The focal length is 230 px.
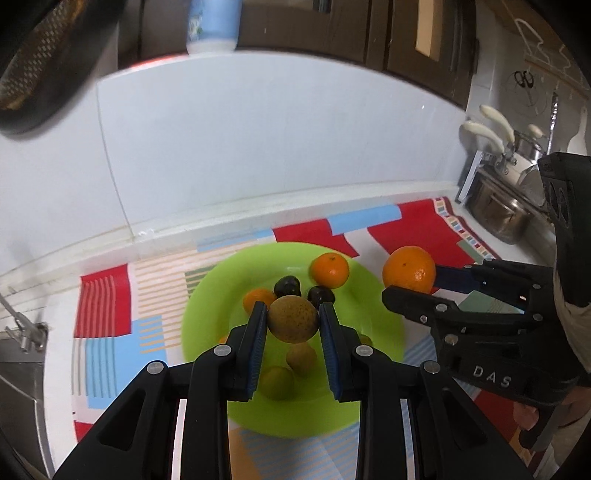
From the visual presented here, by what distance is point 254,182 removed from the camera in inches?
10.90

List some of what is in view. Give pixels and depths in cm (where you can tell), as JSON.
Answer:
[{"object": "lime-green bowl", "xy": [207, 295], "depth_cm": 22.0}, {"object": "steel pot", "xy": [499, 210]}, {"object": "small brownish-green fruit", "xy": [293, 318], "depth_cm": 10.7}, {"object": "white wall", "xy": [259, 147], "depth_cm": 24.7}]

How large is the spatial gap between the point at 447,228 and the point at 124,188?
544 mm

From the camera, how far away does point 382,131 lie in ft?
0.973

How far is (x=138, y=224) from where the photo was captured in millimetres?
239

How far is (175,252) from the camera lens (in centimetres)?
26.6

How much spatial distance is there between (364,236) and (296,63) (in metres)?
0.264

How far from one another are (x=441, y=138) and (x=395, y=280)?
406 mm

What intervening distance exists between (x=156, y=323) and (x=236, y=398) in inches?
7.75

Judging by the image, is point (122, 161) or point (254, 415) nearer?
point (254, 415)

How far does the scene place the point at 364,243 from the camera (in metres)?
0.331

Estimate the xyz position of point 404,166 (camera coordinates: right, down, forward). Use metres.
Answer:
(0.206, -0.157, 0.365)

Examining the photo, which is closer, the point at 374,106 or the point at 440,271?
the point at 440,271

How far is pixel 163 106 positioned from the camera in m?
0.167

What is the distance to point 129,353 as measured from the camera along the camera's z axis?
0.174 meters

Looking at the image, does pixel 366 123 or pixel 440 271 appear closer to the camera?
pixel 440 271

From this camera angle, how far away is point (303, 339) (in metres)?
0.110

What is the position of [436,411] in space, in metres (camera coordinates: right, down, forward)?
(0.040, 0.045, 0.041)
